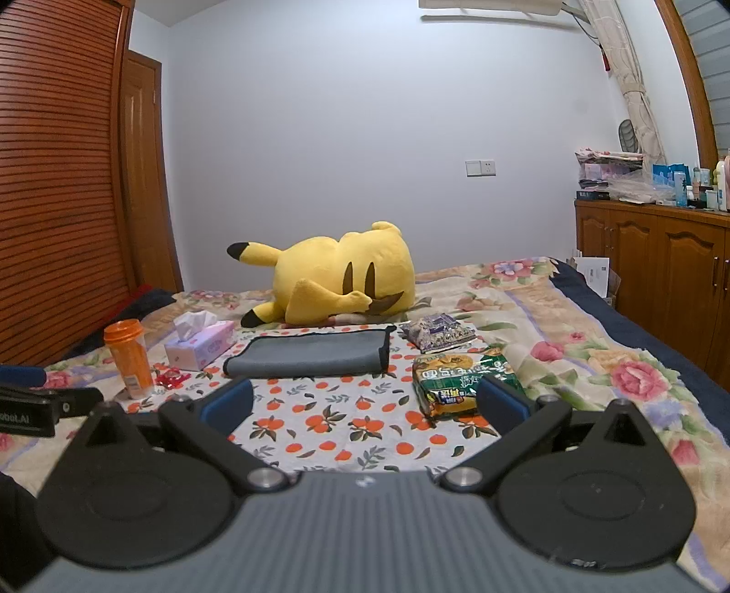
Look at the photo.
Q1. How far does point (523, 37) lie from the point of view of this shot? Report lengths in m. A rough figure will do. Return JSON.
A1. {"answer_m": 1.46}

Q2. What depth does the camera see point (205, 391) at? Report lengths in m. A rough figure will do. Return JSON.
A2. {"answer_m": 0.54}

Q3. point (121, 122) further than 2 m from cam
Return JSON.
A3. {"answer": false}

Q4. how about point (490, 197), is it farther than 3 m from the camera
Return JSON.
A4. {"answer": false}

